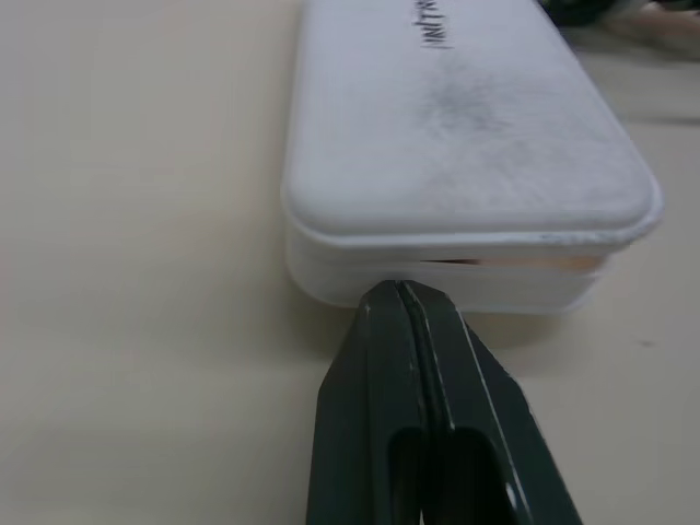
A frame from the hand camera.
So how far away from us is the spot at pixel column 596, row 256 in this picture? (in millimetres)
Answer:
Roughly 85 millimetres from the viewpoint.
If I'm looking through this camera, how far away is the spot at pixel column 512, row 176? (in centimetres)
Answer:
Roughly 8.6 centimetres.
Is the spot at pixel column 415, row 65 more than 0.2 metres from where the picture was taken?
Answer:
No
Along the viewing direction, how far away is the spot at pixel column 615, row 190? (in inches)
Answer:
It's roughly 3.3 inches from the lens.
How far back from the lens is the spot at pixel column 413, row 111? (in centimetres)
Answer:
The camera is 10.0 centimetres from the spot at pixel column 413, row 111.
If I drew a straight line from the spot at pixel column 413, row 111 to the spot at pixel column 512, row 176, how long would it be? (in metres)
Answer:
That's roughly 0.029 metres.
